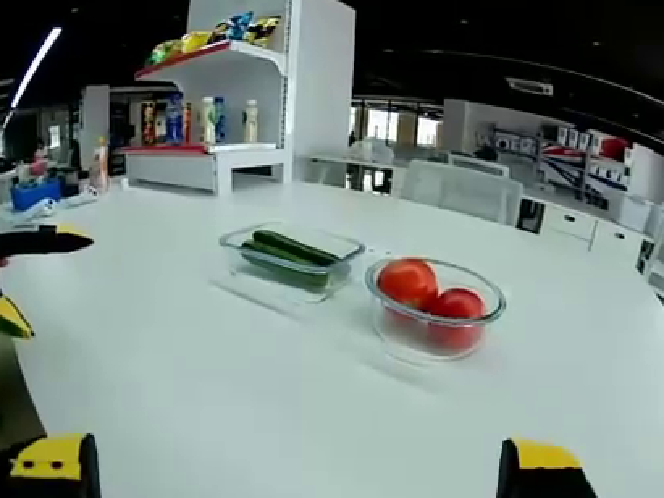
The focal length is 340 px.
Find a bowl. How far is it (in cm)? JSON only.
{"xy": [414, 335], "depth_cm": 39.0}
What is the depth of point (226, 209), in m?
0.940
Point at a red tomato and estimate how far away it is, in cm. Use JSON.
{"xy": [407, 282], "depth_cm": 37.8}
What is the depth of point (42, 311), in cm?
39.6
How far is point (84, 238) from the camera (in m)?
0.337
